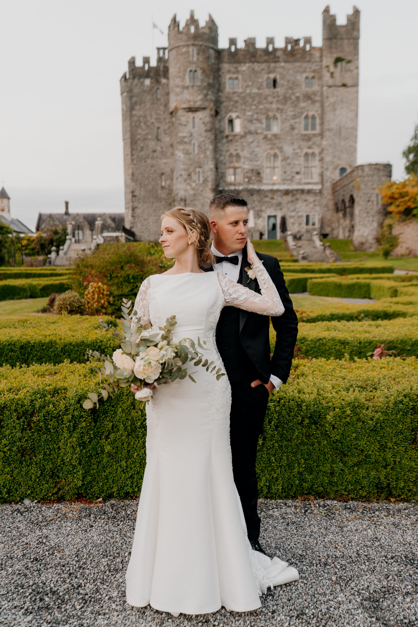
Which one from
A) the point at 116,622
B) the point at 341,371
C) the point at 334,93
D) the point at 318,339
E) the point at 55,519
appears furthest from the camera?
the point at 334,93

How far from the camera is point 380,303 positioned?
27.9ft

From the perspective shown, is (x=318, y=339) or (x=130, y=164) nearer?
(x=318, y=339)

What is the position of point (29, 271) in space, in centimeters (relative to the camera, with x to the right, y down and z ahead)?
(-890, -211, 2006)

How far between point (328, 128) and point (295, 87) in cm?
464

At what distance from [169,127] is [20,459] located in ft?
125

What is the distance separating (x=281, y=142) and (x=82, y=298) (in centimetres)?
3107

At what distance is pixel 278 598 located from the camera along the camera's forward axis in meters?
2.45

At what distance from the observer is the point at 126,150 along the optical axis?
38156 millimetres

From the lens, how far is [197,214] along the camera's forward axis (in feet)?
7.77

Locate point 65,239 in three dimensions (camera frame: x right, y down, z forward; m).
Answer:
(-17.10, -8.84, 48.03)

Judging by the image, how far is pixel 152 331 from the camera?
85.0 inches

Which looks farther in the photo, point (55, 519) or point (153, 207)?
point (153, 207)

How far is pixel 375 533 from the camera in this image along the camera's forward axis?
10.1 ft

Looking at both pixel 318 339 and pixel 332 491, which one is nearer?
pixel 332 491

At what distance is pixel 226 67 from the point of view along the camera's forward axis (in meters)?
34.9

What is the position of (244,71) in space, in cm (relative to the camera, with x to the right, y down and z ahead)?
(313, -2102, 3506)

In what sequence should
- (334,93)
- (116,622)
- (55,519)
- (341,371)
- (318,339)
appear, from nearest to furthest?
(116,622), (55,519), (341,371), (318,339), (334,93)

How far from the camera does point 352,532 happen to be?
3076 millimetres

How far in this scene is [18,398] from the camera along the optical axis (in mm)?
3469

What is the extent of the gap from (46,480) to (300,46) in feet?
133

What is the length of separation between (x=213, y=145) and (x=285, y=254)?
39.7ft

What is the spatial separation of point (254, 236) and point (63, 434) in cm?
3346
